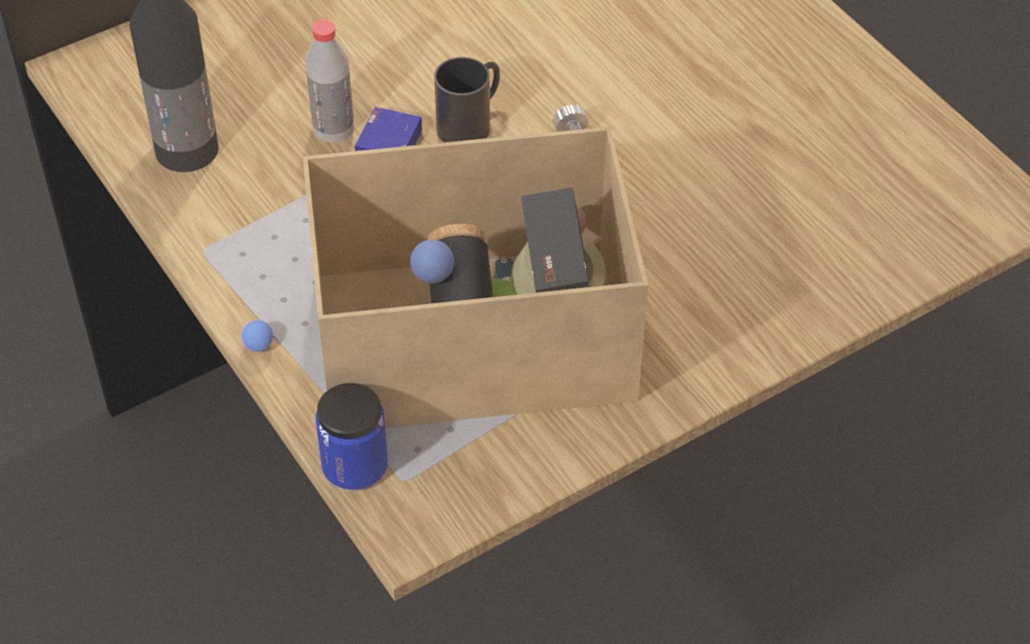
Determine whether the bottle at pixel x=329, y=85 is positioned at a distance of less than 1.1 m from the camera. Reply YES or NO. Answer: NO
By how much does the camera's distance to the box at pixel x=389, y=130 exceed its distance to the jar at pixel x=352, y=436? Answer: 0.43 m
How far does the camera sit from the ball at pixel x=432, y=261? Answer: 2.26 m
Please report the distance between the lens and point x=429, y=348. Answer: 2.23 m
